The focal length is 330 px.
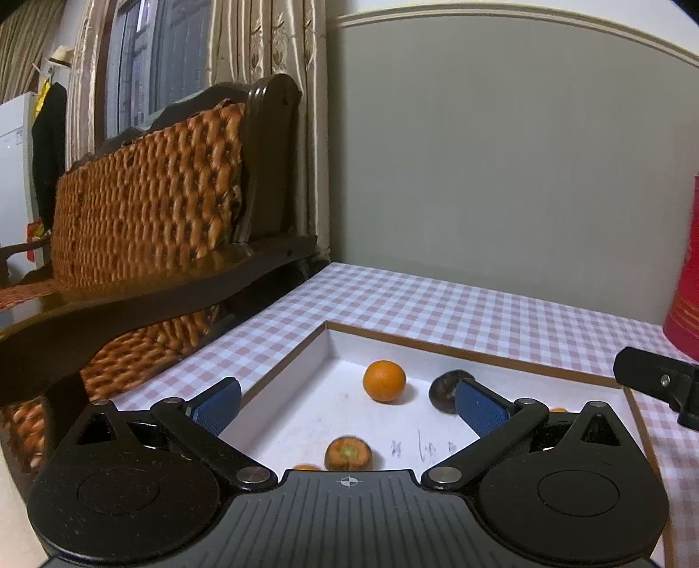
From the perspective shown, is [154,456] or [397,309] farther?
[397,309]

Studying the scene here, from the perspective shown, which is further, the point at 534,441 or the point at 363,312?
the point at 363,312

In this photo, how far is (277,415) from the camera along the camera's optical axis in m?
0.266

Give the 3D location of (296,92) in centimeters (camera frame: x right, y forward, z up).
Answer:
(-10.3, 54.3, 40.9)

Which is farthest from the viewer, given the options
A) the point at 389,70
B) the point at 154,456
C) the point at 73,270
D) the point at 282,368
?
the point at 73,270

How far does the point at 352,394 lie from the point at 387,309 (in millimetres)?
198

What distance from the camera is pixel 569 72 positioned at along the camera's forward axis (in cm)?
35.9

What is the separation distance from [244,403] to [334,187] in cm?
53.6

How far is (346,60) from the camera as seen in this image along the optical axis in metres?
0.539

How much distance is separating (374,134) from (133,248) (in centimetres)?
63.6

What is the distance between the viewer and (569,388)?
247 mm

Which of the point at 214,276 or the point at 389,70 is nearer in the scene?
the point at 214,276

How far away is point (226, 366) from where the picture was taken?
0.340 m

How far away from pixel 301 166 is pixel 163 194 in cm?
32.0

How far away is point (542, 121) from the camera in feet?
1.390

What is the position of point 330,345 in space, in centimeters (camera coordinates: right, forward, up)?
(-2.0, 34.4, -4.8)

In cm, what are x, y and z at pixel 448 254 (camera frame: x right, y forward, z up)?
(19.0, 59.6, 8.7)

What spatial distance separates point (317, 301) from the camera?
0.501 metres

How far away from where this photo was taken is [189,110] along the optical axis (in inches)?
24.21

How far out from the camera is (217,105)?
56.0cm

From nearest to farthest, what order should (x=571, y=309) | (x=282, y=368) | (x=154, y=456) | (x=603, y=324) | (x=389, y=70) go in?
1. (x=154, y=456)
2. (x=282, y=368)
3. (x=603, y=324)
4. (x=571, y=309)
5. (x=389, y=70)

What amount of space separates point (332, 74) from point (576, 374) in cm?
67.7

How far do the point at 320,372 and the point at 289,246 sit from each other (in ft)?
1.009
